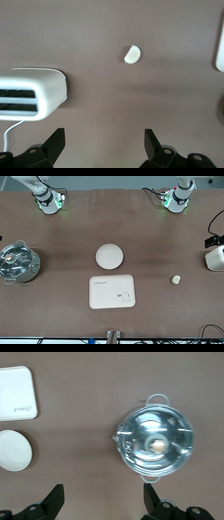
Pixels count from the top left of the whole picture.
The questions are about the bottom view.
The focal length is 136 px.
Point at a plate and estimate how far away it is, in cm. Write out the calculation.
Position in the image: (14, 450)
Endpoints: (16, 431), (16, 471)
Apparent span = 471 − 431 = 40 px
True span ≈ 19.1 cm
Distance = focal length × true span / apparent span = 136 × 19.1 / 40 = 64.9 cm
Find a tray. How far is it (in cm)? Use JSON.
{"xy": [15, 394], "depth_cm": 59.3}
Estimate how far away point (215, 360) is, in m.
0.49
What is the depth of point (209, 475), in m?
0.58
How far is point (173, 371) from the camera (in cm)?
51.6
